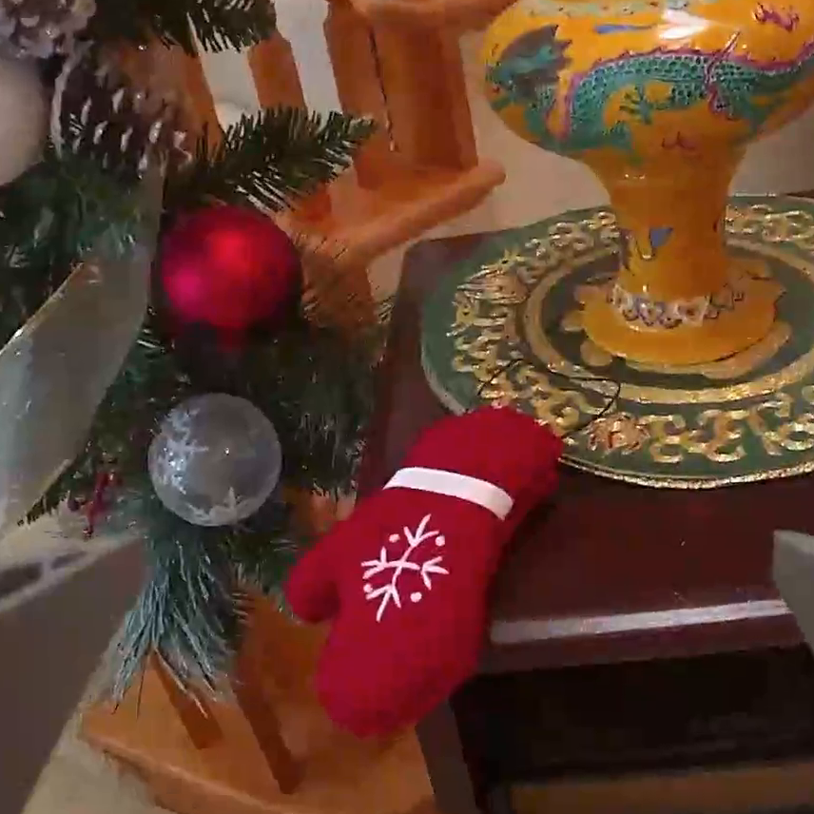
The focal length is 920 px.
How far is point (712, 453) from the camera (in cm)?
35.1
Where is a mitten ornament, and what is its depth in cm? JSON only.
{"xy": [419, 568], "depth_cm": 29.8}
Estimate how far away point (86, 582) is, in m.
0.094
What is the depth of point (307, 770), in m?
0.831
